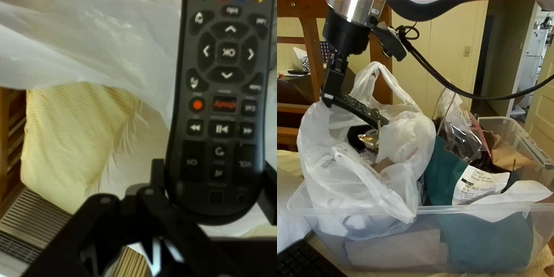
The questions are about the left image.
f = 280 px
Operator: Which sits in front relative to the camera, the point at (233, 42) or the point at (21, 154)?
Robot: the point at (233, 42)
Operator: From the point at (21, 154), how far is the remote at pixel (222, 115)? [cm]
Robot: about 91.2 cm
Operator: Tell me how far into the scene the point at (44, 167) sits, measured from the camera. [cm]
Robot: about 90.4 cm
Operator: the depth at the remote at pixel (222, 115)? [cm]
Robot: about 13.4 cm
